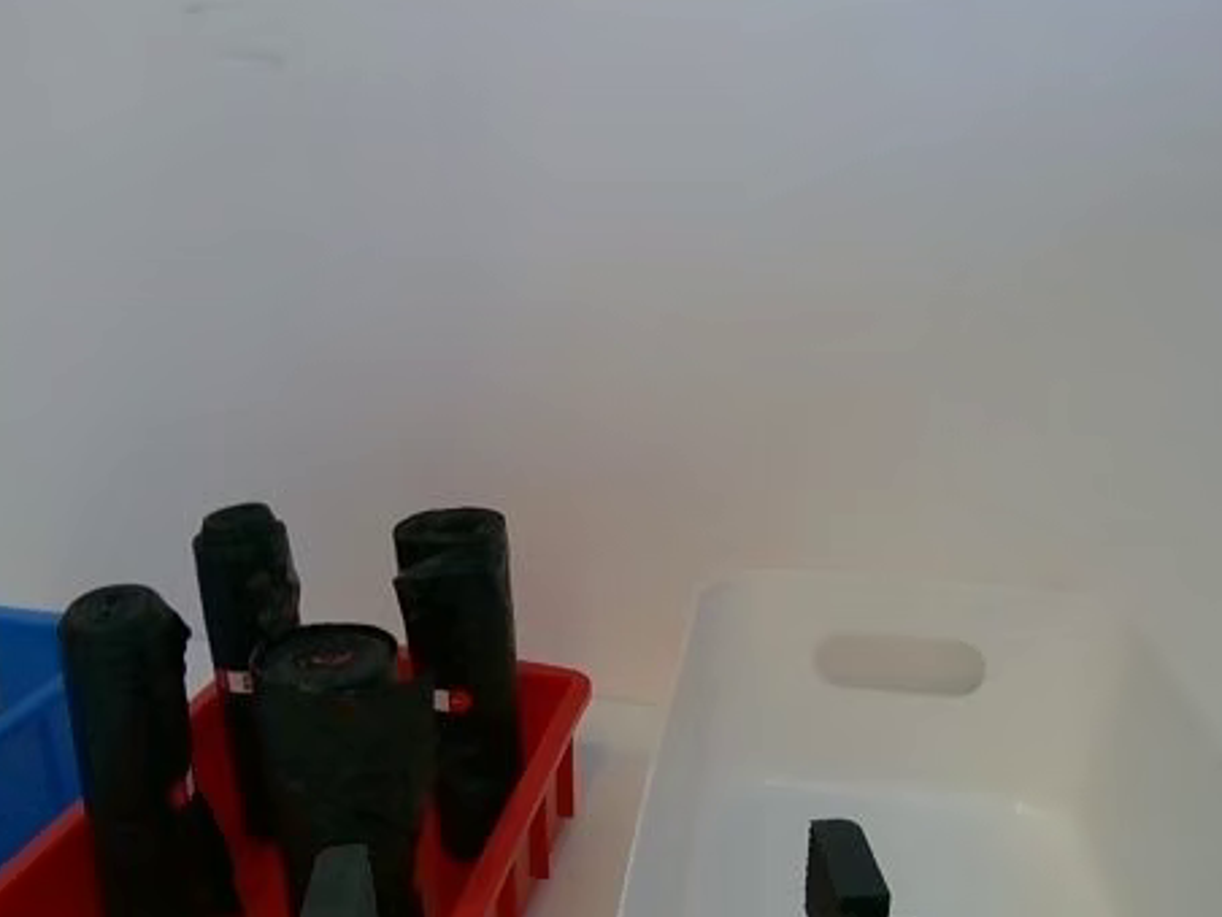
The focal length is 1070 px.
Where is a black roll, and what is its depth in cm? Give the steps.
Location: (166, 872)
Edges: (85, 795), (189, 777)
Size in the image = √((189 − 85)² + (795 − 777)²) = 106 px
Actual size ≈ 3.6 cm
Depth = focal length × actual size / size in the image = 1070 × 3.6 / 106 = 36.3 cm
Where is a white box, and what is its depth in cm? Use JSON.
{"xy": [1036, 783], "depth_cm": 50.3}
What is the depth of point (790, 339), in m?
0.522
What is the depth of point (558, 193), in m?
0.528
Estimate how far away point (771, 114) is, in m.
0.487
